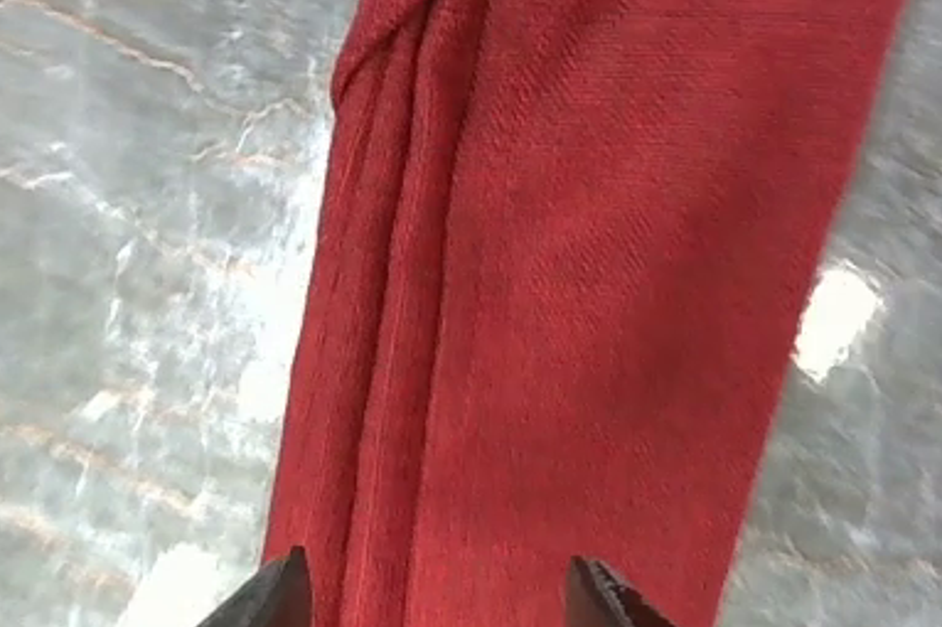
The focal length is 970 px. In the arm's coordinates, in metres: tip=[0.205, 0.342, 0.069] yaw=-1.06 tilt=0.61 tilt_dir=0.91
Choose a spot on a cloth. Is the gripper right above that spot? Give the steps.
Cloth: at (608, 67)
Going straight down, the gripper lands at: (494, 486)
Error right in the picture ≈ 0.017 m
Error up in the picture ≈ 0.076 m
Picture right, in the arm's axes = (cos(yaw), sin(yaw)) = (cos(-1.06), sin(-1.06)) = (0.489, -0.872)
Picture up, in the arm's axes = (-sin(yaw), cos(yaw)) = (0.872, 0.489)
Move = error right × picture right + error up × picture up = 0.017 × (0.489, -0.872) + 0.076 × (0.872, 0.489) = (0.075, 0.022) m
Goal = tip + move = (0.205, 0.342) + (0.075, 0.022) = (0.280, 0.364) m
Distance to move = √(0.075² + 0.022²) = 0.078 m
Lined up (within 0.02 m)? 0.078 ≥ 0.02, so no
